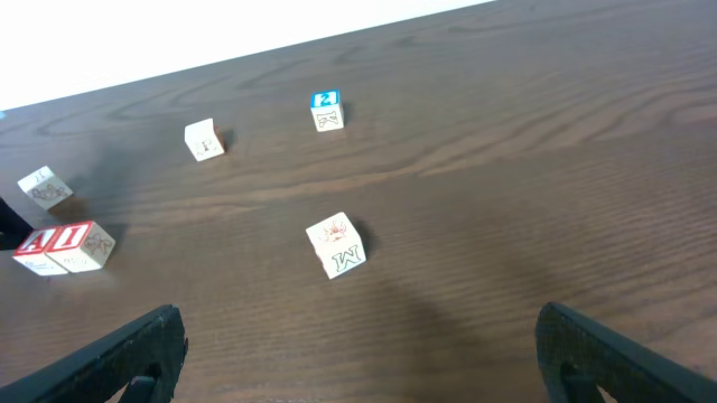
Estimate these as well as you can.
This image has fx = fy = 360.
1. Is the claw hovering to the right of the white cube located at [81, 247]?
yes
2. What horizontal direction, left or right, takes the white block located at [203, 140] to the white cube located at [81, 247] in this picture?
left
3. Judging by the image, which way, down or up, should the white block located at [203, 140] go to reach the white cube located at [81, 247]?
down
